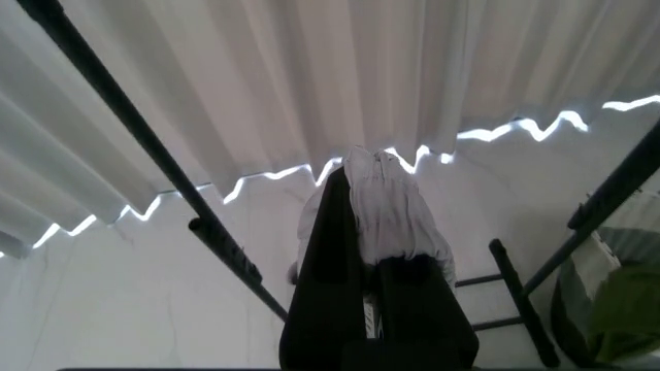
Input: Please report the distance between the lens and the spot at pixel column 23, row 154. In metres, please.
Output: 1.17 m
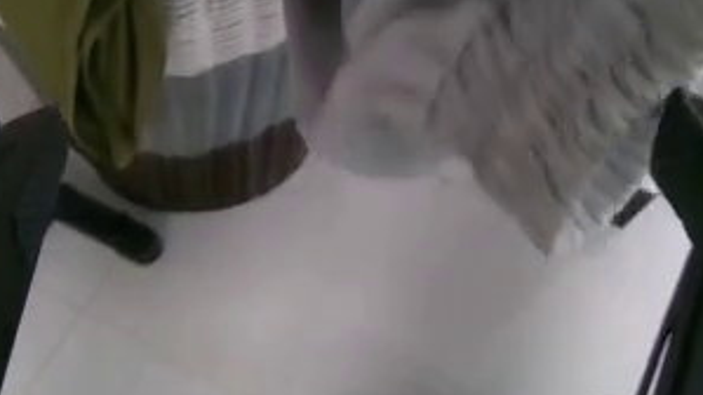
Input: Please report the distance between the lens and the spot at pixel column 650, row 222. In metres, please.
Output: 1.02 m
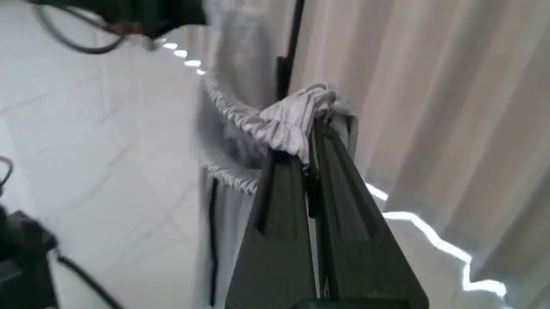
Input: Please report the distance between the lens and the spot at pixel column 398, row 218. In metres, please.
Output: 1.54 m
